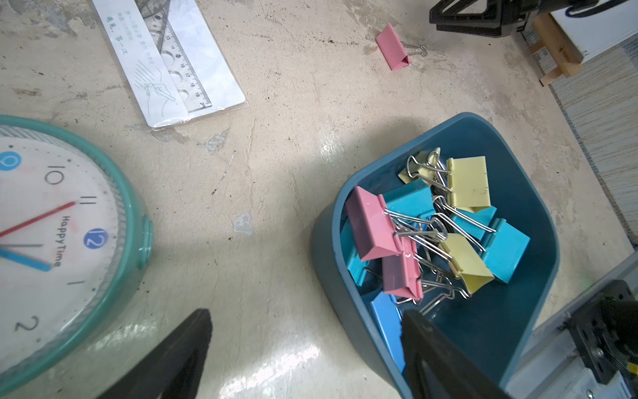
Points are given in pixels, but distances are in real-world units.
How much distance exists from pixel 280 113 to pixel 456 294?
240 mm

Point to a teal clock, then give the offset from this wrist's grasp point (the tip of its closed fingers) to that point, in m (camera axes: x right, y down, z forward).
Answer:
(52, 241), offset (-0.123, -0.030, 0.009)

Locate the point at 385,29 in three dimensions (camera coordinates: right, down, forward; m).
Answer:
(0.094, -0.201, 0.290)

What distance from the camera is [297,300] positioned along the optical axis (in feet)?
0.56

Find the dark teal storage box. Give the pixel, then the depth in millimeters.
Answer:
(500,311), 193 millimeters

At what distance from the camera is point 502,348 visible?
0.17m

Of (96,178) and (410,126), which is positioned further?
(410,126)

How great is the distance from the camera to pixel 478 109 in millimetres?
350

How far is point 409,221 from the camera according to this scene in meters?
0.19

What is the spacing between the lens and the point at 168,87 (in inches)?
6.71

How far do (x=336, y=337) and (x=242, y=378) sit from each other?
7.1cm

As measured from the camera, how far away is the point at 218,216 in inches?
6.51

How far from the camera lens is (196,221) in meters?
0.16

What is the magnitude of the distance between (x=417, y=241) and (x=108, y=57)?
0.911 ft

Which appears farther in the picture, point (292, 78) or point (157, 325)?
point (292, 78)

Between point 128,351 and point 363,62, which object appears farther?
point 363,62

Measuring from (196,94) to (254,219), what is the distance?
0.10 m

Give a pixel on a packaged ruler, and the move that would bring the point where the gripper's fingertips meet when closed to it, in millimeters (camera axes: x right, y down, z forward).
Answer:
(165, 59), offset (-118, -152, 82)

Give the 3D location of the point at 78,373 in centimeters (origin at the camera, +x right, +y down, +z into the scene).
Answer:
(-12.5, 9.0, 11.9)

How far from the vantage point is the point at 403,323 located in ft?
0.31
